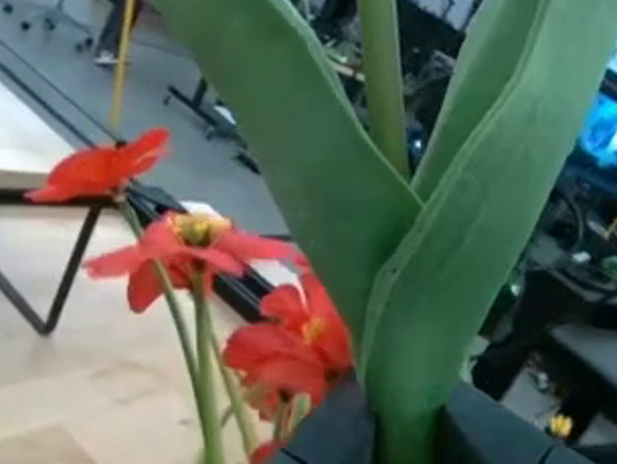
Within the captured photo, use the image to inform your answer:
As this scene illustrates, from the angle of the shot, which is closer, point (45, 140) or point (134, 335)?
point (45, 140)

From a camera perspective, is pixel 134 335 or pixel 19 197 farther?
pixel 19 197

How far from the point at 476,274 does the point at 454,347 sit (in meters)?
0.01

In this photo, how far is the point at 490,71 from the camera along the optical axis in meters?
0.10

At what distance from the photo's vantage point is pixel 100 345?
0.57 meters

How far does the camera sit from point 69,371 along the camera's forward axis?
1.698ft

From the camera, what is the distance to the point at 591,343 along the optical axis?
1.14 m

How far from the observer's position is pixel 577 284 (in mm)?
1159

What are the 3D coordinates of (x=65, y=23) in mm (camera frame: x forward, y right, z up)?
(4557, -1641, 1406)

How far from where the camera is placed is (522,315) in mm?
1170

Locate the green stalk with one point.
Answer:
[389,282]

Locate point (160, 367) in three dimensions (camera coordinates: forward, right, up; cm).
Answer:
(58.0, -13.1, -12.1)

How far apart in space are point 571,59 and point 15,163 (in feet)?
1.38

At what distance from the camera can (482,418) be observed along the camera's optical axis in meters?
0.08

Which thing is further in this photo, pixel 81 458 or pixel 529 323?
pixel 529 323

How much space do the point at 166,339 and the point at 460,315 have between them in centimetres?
56.7

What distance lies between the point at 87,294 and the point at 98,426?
182 millimetres

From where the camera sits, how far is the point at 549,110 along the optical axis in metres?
0.09
